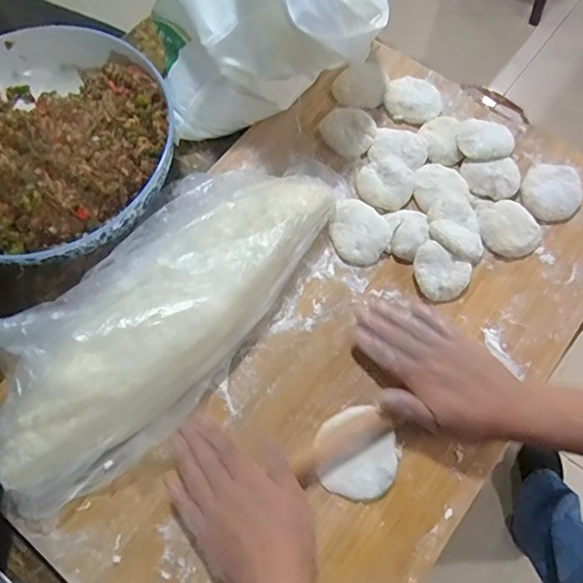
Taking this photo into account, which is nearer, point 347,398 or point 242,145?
point 347,398

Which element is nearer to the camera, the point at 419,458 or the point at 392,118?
the point at 419,458

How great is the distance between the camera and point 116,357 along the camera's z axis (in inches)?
17.13

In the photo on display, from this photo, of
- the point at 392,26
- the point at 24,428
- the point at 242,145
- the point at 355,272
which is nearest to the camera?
the point at 24,428

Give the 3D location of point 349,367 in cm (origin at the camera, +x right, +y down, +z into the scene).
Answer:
(6.0, 7.8, 50.5)

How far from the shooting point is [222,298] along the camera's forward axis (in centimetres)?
46.5

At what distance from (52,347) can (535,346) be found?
47.0 centimetres

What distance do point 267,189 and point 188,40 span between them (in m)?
0.21

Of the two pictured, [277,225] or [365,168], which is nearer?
[277,225]

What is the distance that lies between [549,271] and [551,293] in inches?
0.99

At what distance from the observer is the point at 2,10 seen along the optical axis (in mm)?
686

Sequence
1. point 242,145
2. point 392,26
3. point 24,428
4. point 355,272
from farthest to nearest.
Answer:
1. point 392,26
2. point 242,145
3. point 355,272
4. point 24,428

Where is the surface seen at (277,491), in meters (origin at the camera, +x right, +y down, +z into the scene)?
(-0.012, 0.174, 0.425)

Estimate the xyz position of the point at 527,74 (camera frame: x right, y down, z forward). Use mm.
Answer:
(709, -652, 1467)

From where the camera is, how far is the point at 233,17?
497 mm

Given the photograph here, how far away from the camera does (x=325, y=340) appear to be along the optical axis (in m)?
0.51

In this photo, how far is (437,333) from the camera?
0.48 metres

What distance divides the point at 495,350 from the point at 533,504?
2.333 ft

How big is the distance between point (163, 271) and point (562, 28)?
148.7cm

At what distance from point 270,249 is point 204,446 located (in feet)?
0.65

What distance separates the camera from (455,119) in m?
0.61

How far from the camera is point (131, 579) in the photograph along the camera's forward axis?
0.45 meters

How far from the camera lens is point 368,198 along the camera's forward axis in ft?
1.85
